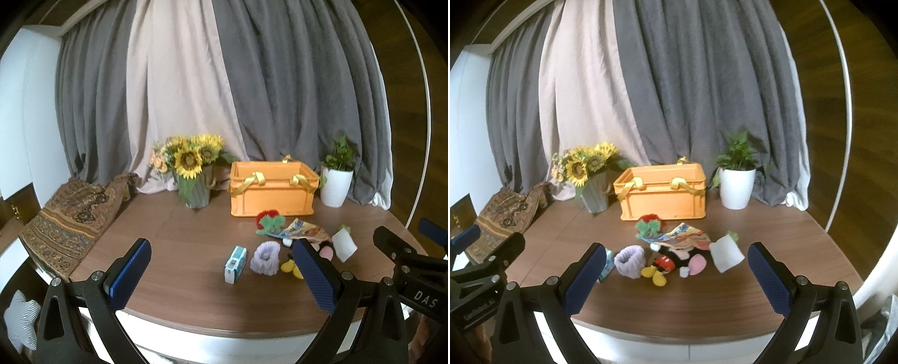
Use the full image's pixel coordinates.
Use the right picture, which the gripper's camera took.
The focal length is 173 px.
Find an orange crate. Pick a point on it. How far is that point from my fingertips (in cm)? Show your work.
Where the fingertips would meet: at (678, 240), depth ~ 12.9 cm
Orange crate: at (662, 198), depth ~ 54.8 cm
Ahead = object depth - fingertip depth = 54.8 - 12.9 = 41.9 cm
Right of the fingertips ~ -4.6 cm
Down from the fingertips ~ -1.6 cm
Straight-line distance = sqrt(ahead**2 + right**2 + down**2) = sqrt(41.9**2 + (-4.6)**2 + (-1.6)**2) = 42.2 cm
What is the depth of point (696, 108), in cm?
57.8
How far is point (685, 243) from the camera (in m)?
0.369
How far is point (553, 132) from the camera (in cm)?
65.3
